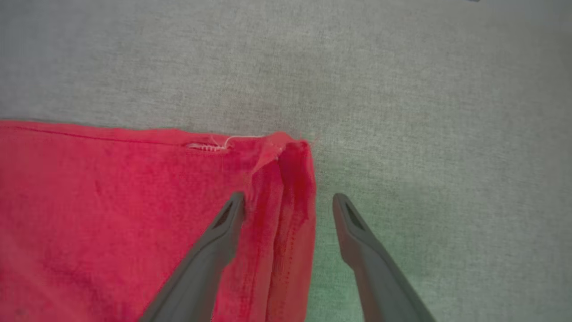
Depth to pixel (170, 62), please. Measure in centimeters. No need to be exact. Number only.
Answer: 14
So how far away from us is pixel (233, 178) in this picture in centimeters? No need to be exact. Number only.
Answer: 12
How far is pixel (205, 242) from where the picture was taken in centimeters? No need to be exact. Number only.
Answer: 8
distance from camera to pixel (125, 134) in centimeters? No need to be exact. Number only.
Answer: 13
So how far away from us is pixel (87, 56) in this picture in centimeters? No need to be exact. Number only.
Answer: 14
depth from camera for pixel (135, 224)
Measure in centimeters. No need to be exact. Number only.
Answer: 11
